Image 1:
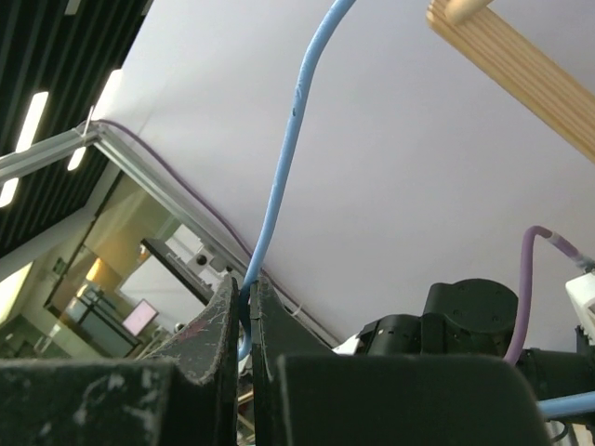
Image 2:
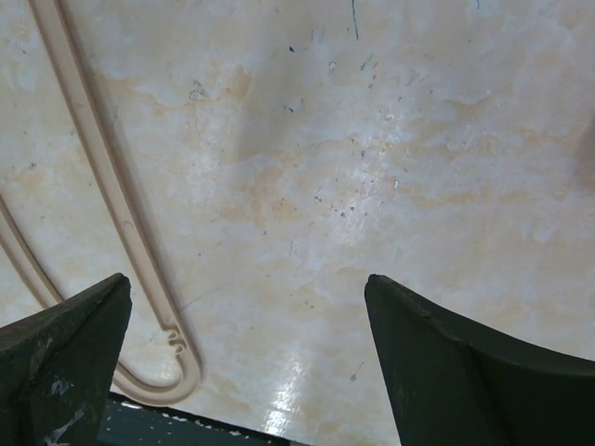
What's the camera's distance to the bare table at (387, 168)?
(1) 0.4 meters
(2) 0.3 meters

2

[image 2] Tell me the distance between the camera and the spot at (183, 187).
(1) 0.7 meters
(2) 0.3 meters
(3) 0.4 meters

2

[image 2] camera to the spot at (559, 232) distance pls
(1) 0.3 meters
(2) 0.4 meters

1

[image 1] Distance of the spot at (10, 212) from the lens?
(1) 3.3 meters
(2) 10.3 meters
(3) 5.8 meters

1

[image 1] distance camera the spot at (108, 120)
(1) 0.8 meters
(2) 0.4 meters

1

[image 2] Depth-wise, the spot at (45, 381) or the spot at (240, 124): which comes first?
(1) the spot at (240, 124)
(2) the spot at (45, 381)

2

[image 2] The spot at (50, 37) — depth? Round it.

0.2 meters

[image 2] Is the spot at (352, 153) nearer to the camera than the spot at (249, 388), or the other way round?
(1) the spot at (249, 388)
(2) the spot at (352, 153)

2

